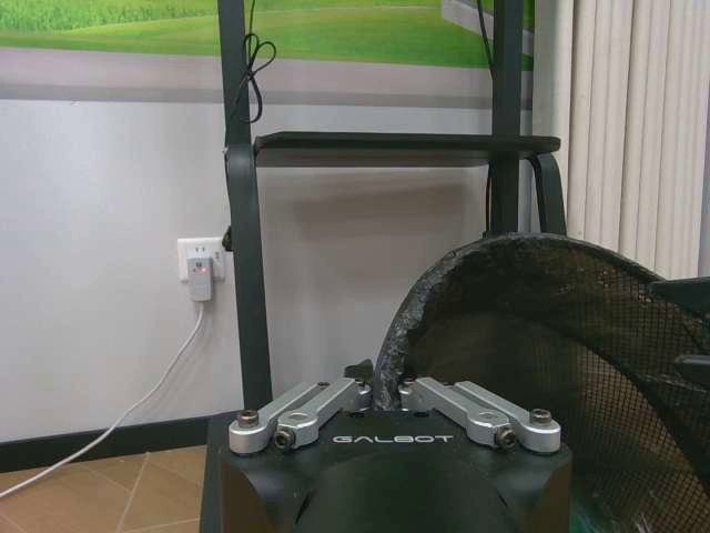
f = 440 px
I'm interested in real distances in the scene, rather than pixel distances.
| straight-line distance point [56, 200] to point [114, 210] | 9.9 cm |
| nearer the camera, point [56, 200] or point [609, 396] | point [609, 396] |
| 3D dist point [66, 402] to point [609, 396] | 93.8 cm |
